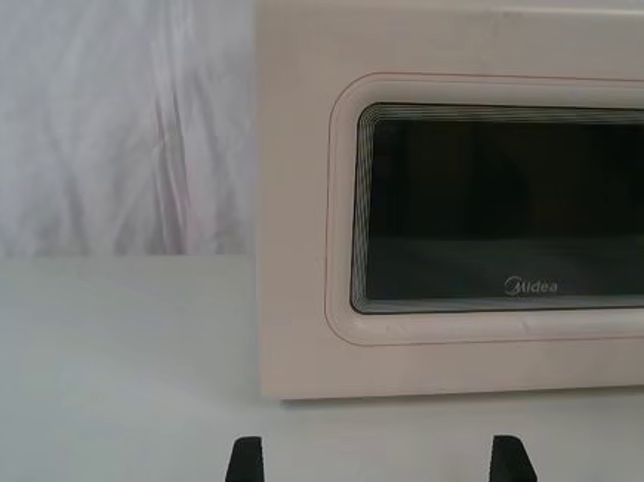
the spot at 447,95 depth value ... 30.3 cm
d(the spot at 88,58, the spot at 637,450) ... 60.4 cm
camera depth of the spot at 552,290 ... 36.1 cm
